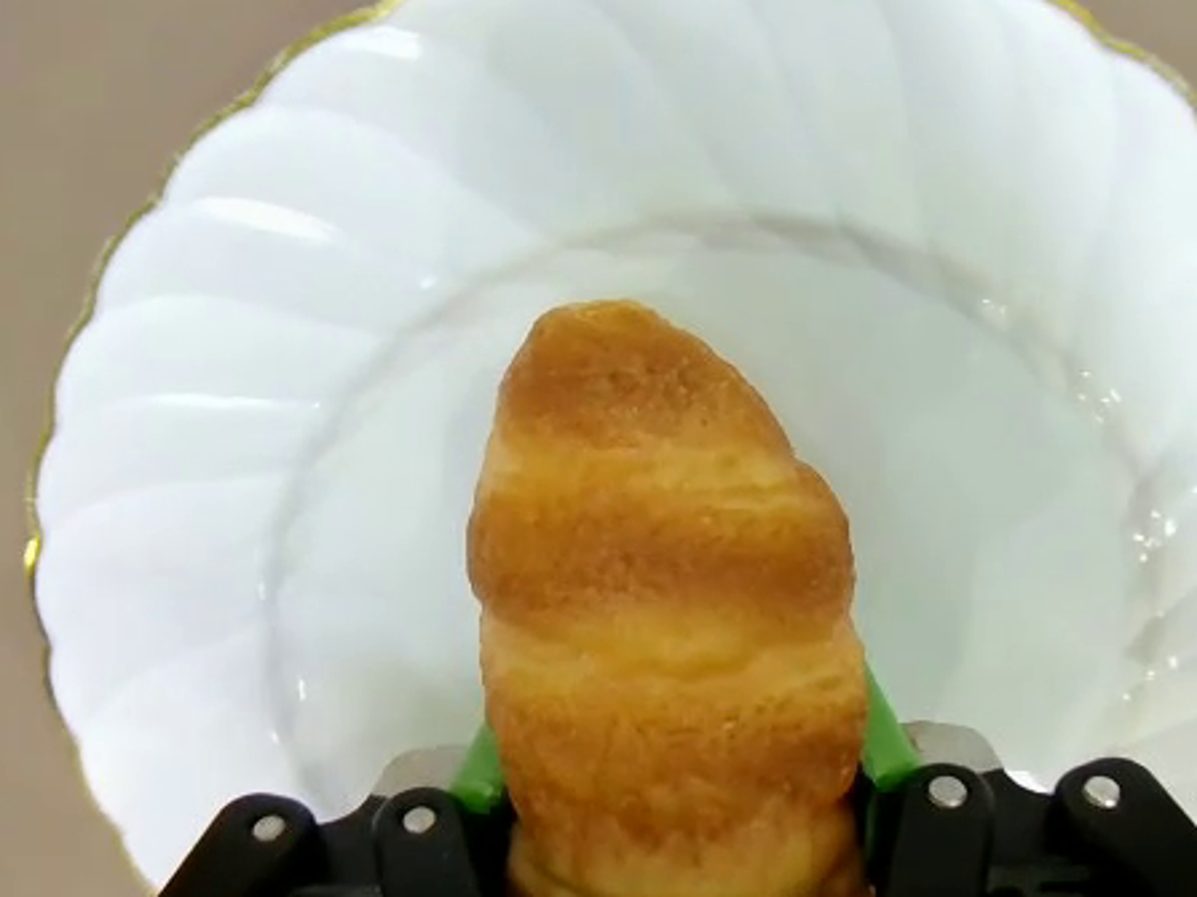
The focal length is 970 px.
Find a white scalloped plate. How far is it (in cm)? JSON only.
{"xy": [1048, 247], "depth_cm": 12.3}
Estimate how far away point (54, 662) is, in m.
0.141
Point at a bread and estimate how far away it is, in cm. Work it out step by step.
Location: (670, 598)
Endpoints: (482, 686), (860, 639)
Size in pixels = √((860 - 482)² + (686 - 639)²) = 381 px
Actual size ≈ 4.4 cm
Distance from the camera = focal length × actual size / size in pixels = 970 × 4.4 / 381 = 11.2 cm
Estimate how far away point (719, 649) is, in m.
0.103
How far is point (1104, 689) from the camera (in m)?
0.143
